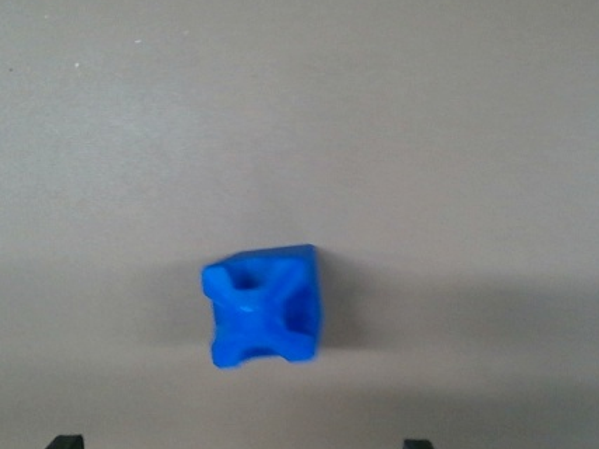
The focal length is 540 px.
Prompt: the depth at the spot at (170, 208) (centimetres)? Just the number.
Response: 31.4

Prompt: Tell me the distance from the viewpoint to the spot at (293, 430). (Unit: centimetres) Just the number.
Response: 31.2

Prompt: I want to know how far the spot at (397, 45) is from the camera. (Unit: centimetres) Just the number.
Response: 30.4

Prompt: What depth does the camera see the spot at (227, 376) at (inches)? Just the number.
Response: 12.4

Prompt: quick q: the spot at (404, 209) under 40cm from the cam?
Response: yep

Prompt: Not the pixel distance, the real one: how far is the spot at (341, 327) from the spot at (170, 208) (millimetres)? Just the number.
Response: 121

